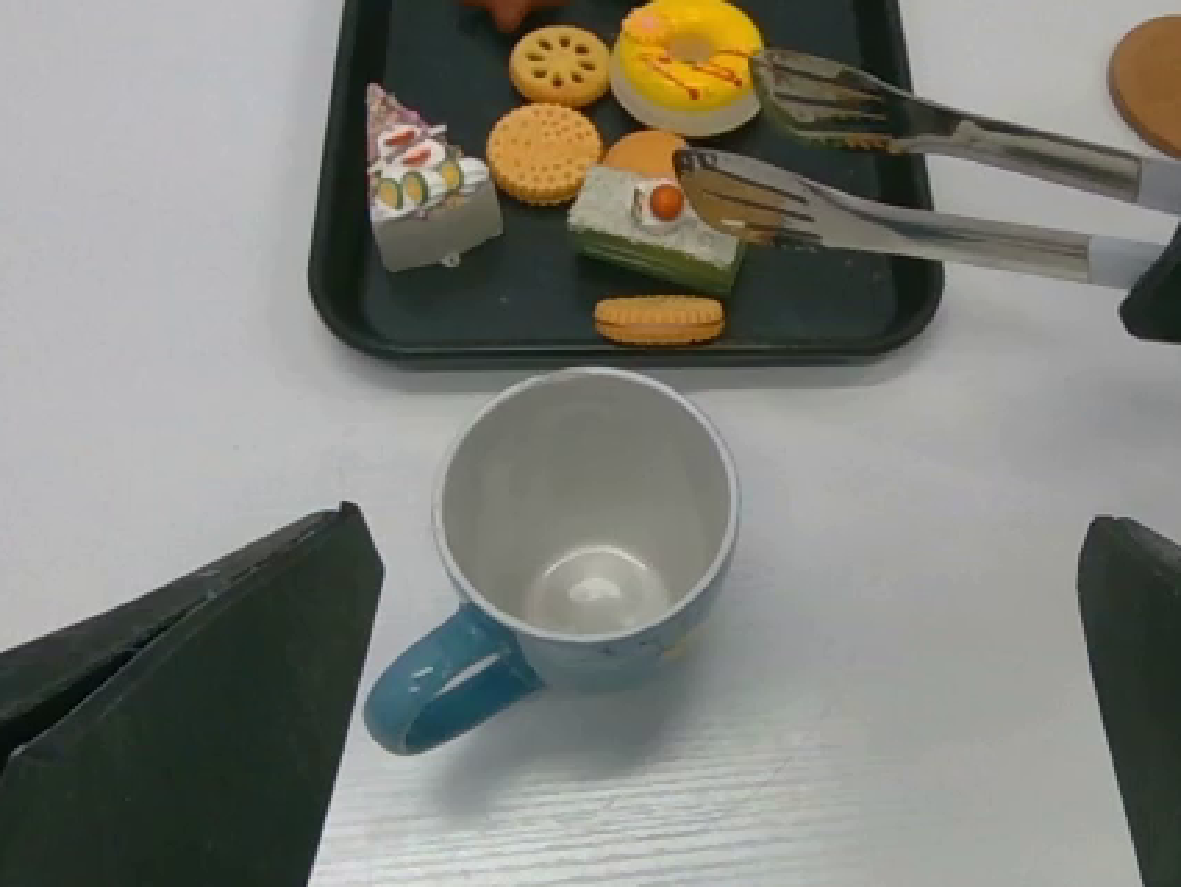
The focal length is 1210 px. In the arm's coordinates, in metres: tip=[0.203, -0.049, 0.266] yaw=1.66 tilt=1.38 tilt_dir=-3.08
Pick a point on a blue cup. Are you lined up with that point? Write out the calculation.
Blue cup: pixel (584, 493)
Spot straight below the gripper: (678, 849)
Offset right in the image ≈ -0.035 m
Offset up in the image ≈ 0.101 m
Image right, in the arm's axes = (cos(yaw), sin(yaw)) = (cos(1.66), sin(1.66)) = (-0.089, 0.996)
Image up, in the arm's axes = (-sin(yaw), cos(yaw)) = (-0.996, -0.089)
Move = offset right × image right + offset up × image up = -0.035 × (-0.089, 0.996) + 0.101 × (-0.996, -0.089) = (-0.097, -0.044) m
Goal = tip + move = (0.203, -0.049) + (-0.097, -0.044) = (0.106, -0.093) m
Distance to move = √((-0.097)² + (-0.044)²) = 0.107 m
Lined up (within 0.02 m)? 0.107 ≥ 0.02, so no
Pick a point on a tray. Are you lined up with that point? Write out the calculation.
Tray: pixel (823, 307)
Spot straight below the gripper: (678, 849)
Offset right in the image ≈ 0.050 m
Offset up in the image ≈ 0.206 m
Image right, in the arm's axes = (cos(yaw), sin(yaw)) = (cos(1.66), sin(1.66)) = (-0.089, 0.996)
Image up, in the arm's axes = (-sin(yaw), cos(yaw)) = (-0.996, -0.089)
Move = offset right × image right + offset up × image up = 0.050 × (-0.089, 0.996) + 0.206 × (-0.996, -0.089) = (-0.210, 0.031) m
Goal = tip + move = (0.203, -0.049) + (-0.210, 0.031) = (-0.007, -0.018) m
Distance to move = √((-0.210)² + 0.031²) = 0.212 m
Lined up (within 0.02 m)? 0.212 ≥ 0.02, so no
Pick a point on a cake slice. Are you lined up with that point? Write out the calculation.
Cake slice: pixel (634, 223)
Spot straight below the gripper: (678, 849)
Offset right in the image ≈ -0.026 m
Offset up in the image ≈ 0.216 m
Image right, in the arm's axes = (cos(yaw), sin(yaw)) = (cos(1.66), sin(1.66)) = (-0.089, 0.996)
Image up, in the arm's axes = (-sin(yaw), cos(yaw)) = (-0.996, -0.089)
Move = offset right × image right + offset up × image up = -0.026 × (-0.089, 0.996) + 0.216 × (-0.996, -0.089) = (-0.213, -0.045) m
Goal = tip + move = (0.203, -0.049) + (-0.213, -0.045) = (-0.010, -0.094) m
Distance to move = √((-0.213)² + (-0.045)²) = 0.218 m
Lined up (within 0.02 m)? 0.218 ≥ 0.02, so no
